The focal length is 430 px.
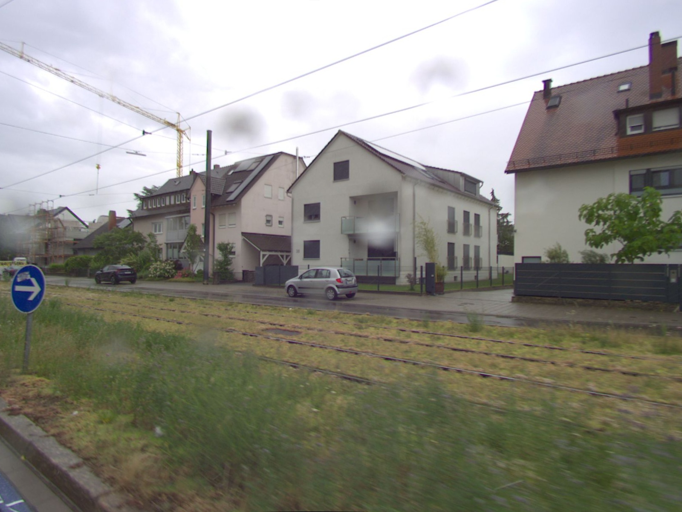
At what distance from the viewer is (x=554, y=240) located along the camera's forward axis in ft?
72.6

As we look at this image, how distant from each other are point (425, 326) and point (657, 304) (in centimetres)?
998

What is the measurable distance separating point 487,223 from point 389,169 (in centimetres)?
1648

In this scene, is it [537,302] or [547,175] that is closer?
[537,302]

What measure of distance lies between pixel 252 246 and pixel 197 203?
8.18 metres

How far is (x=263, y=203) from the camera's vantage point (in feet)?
129

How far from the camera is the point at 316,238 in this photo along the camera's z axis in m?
32.3

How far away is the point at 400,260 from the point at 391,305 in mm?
10074

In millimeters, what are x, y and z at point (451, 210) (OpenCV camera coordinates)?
(8779, -3553, 34577)

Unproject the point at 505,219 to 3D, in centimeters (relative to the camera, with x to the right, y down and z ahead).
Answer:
(2322, -500, 6183)

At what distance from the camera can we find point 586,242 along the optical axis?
21266mm

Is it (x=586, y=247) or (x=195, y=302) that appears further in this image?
(x=586, y=247)

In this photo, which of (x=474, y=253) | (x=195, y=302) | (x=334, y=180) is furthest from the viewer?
(x=474, y=253)

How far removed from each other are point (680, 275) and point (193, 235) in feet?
103

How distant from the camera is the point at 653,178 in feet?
65.1

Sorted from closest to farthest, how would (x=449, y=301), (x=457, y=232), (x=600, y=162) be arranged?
(x=449, y=301) < (x=600, y=162) < (x=457, y=232)

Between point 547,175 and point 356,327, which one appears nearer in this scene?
point 356,327

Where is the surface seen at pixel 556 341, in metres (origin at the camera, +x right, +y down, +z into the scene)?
(4.45, 1.72, 9.10)

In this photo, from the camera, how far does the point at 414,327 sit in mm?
11133

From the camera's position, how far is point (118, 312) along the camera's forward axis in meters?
14.4

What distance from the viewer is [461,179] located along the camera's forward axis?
37.0 metres

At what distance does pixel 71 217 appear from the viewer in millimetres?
75249

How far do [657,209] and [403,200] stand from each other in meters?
14.3
